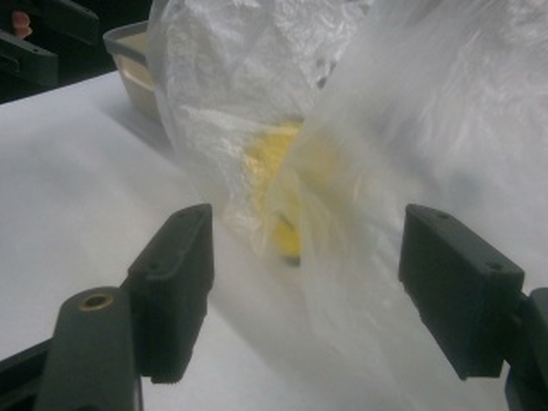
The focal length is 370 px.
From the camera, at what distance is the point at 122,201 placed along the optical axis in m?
0.338

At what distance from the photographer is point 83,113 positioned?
1.579 ft

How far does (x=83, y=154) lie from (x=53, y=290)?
0.620 feet

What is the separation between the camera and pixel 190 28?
0.803 ft

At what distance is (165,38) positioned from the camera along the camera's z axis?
25.4 centimetres

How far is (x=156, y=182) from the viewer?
0.358 metres

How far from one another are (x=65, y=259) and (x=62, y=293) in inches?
1.34

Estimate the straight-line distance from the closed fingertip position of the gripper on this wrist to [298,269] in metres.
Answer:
0.155

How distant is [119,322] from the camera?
6.1 cm

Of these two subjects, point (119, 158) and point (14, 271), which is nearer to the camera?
point (14, 271)

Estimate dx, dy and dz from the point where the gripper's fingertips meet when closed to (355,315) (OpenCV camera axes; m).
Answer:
(0.041, 0.061, 0.117)

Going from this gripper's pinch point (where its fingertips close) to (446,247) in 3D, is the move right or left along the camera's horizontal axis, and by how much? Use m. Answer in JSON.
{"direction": "right", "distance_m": 0.028}

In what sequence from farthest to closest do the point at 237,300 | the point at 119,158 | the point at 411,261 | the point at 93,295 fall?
the point at 119,158 > the point at 237,300 > the point at 411,261 > the point at 93,295

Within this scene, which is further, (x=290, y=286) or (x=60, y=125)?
(x=60, y=125)

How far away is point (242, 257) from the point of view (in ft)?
0.905

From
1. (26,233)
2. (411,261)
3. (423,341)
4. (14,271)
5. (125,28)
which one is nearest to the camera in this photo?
(411,261)

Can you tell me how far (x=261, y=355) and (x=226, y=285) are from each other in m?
0.058

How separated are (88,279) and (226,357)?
4.88 inches

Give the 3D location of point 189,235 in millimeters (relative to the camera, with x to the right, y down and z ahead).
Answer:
(-19, 7, 84)

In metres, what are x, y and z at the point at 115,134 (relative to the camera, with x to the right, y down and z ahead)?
(-0.185, -0.083, 0.436)

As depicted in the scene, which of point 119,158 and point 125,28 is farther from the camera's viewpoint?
point 125,28

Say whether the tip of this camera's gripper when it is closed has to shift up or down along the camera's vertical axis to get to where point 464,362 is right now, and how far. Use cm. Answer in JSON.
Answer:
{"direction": "down", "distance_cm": 2.4}

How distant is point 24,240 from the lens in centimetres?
30.4

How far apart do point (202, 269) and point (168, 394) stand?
151mm

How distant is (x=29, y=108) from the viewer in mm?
500

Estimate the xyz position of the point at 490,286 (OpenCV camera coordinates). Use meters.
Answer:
(0.040, 0.015, 0.068)

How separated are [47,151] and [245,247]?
281mm
